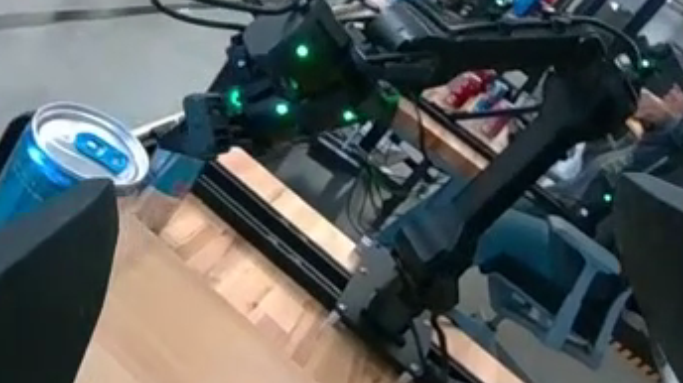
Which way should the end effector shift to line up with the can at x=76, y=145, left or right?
left
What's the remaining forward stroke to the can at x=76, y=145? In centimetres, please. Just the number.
14.7
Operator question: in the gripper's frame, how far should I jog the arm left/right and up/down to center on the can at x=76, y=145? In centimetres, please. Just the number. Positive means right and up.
-10.5, -5.4
